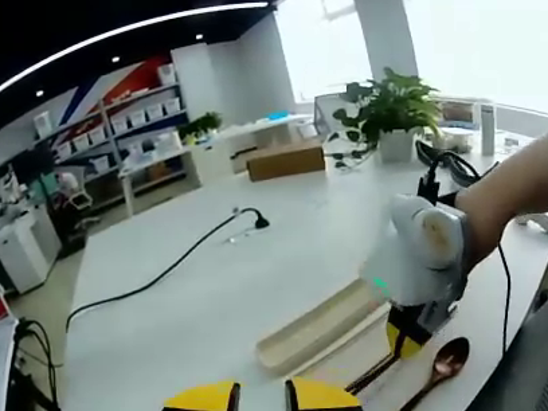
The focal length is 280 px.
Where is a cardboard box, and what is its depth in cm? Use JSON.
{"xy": [296, 159], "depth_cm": 104.3}
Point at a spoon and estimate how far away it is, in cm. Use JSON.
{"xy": [450, 357], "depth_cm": 27.7}
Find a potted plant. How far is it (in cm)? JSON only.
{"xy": [394, 105], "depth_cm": 84.9}
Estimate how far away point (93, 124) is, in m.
4.577
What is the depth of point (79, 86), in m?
4.163
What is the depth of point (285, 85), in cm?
436.6
